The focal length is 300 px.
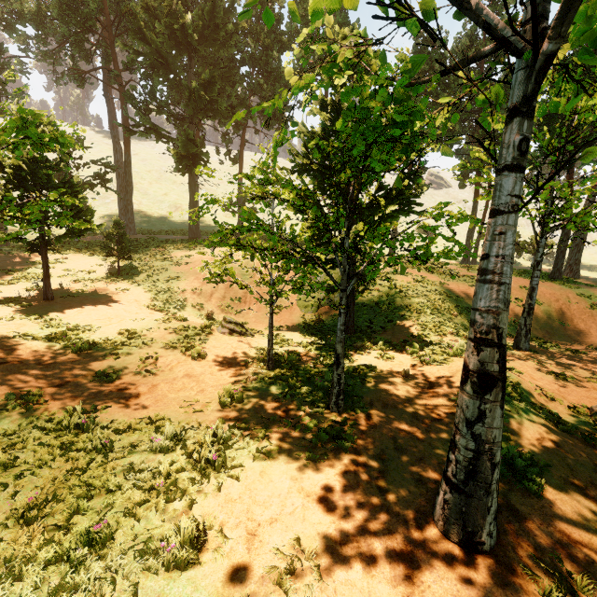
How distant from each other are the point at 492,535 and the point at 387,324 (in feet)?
42.3

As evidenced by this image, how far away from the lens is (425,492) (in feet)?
17.2

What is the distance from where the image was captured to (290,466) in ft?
18.7

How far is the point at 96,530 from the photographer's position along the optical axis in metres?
4.05

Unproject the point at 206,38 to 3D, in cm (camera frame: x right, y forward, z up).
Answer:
(-788, 2561, 2229)

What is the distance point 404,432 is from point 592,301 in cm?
2164

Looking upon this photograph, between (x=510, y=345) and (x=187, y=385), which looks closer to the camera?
(x=187, y=385)

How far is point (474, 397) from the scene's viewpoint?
4184mm

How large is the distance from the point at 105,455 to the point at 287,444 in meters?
3.56

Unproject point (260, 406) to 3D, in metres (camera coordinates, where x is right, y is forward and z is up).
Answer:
(-1.02, 8.05, -2.91)

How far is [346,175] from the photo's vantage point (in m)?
5.36

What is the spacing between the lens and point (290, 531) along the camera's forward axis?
436 cm

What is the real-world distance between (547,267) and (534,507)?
209 feet

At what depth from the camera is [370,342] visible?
14.7 meters

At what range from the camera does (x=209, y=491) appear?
501 centimetres

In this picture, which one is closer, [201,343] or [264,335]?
[201,343]

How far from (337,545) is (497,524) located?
105 inches

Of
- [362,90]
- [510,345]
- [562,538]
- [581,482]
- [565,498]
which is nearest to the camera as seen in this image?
[362,90]

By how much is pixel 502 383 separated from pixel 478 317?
37.4 inches

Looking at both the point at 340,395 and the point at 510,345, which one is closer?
the point at 340,395

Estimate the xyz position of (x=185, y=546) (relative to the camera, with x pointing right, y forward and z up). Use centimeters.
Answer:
(-146, 385, -319)

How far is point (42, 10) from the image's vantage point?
2348 cm

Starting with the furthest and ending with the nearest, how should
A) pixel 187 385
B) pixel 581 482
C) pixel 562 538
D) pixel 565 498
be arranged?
pixel 187 385 > pixel 581 482 > pixel 565 498 > pixel 562 538
